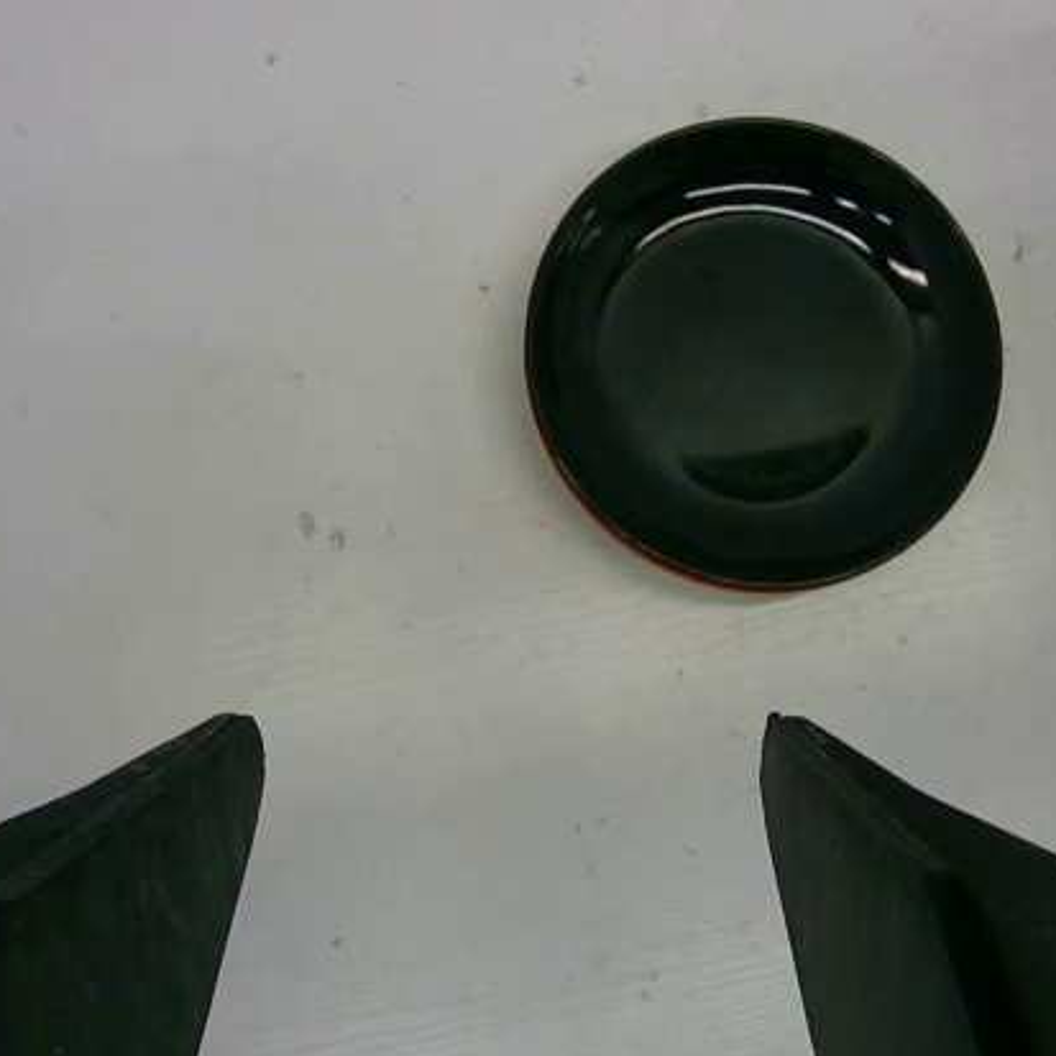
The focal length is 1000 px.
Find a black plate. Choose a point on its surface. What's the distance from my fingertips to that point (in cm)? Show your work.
Where the fingertips would meet: pixel (506, 737), depth: about 14.9 cm
Black plate: pixel (763, 326), depth: about 32.1 cm
Ahead = object depth - fingertip depth = 32.1 - 14.9 = 17.2 cm
Right of the fingertips: about 7.6 cm
Down from the fingertips: about -11.3 cm
Distance = sqrt(ahead^2 + right^2 + down^2) = sqrt(17.2^2 + 7.6^2 + (-11.3)^2) = 21.9 cm
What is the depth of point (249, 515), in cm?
33.0
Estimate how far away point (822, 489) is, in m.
0.316
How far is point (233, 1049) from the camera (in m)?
0.321
